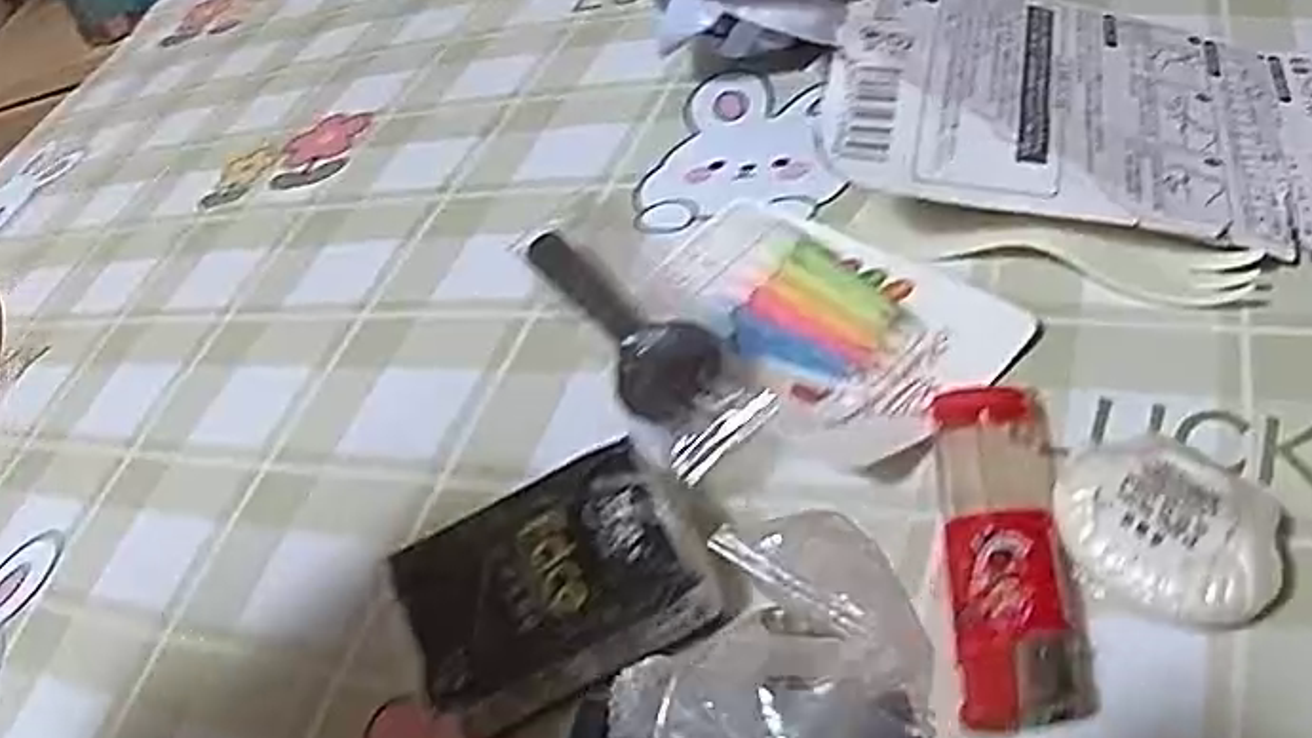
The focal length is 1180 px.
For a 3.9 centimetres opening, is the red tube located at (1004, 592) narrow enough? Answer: Yes
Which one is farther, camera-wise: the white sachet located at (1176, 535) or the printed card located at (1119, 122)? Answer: The printed card
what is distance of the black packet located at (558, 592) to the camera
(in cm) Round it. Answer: 24 centimetres
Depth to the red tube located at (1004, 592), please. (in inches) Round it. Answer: 9 inches
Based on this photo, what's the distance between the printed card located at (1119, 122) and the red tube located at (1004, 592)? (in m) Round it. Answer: 0.15 metres
